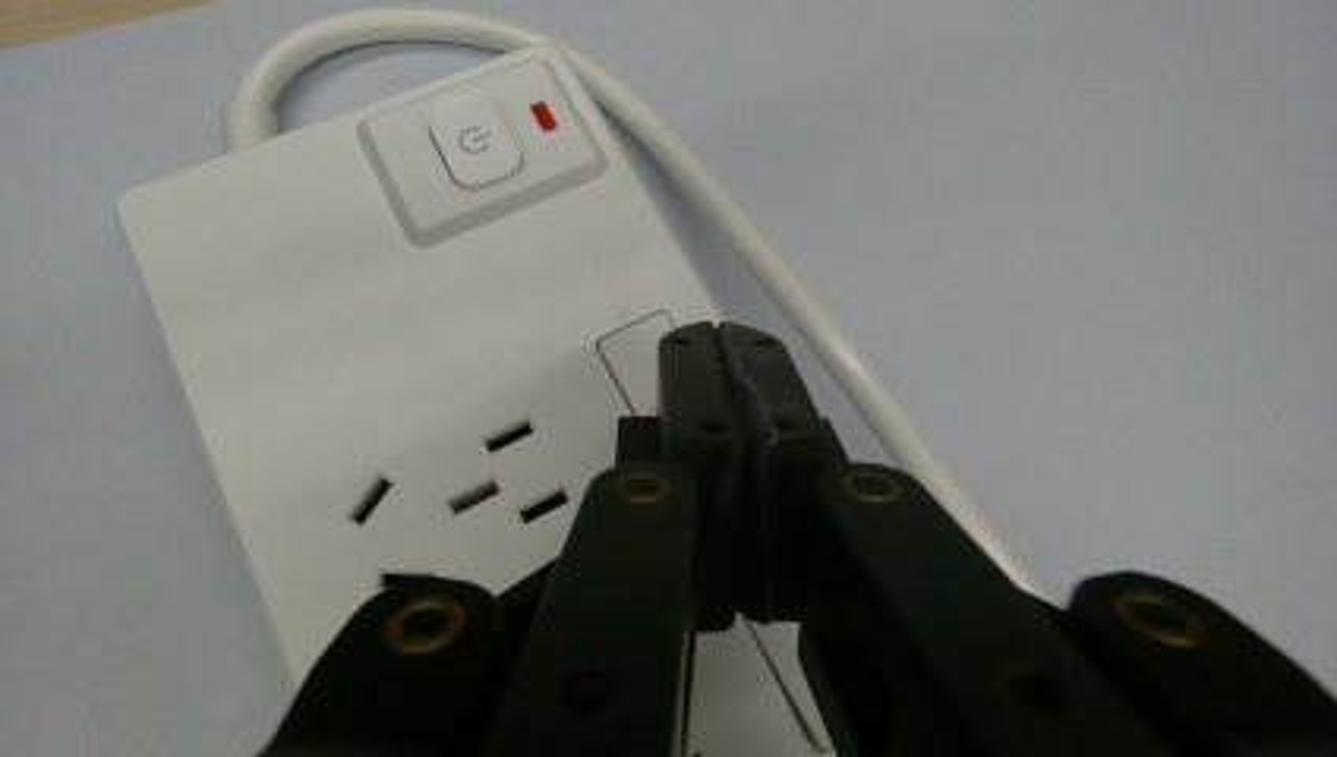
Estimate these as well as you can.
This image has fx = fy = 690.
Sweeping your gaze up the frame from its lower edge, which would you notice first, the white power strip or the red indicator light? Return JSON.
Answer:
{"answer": "the white power strip"}
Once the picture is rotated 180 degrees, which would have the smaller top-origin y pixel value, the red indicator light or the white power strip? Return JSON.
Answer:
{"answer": "the white power strip"}
